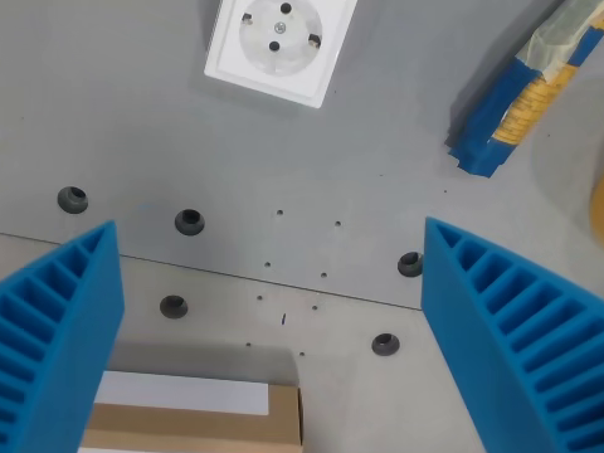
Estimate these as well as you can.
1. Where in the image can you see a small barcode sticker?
not in frame
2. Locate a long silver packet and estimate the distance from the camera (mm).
not in this picture
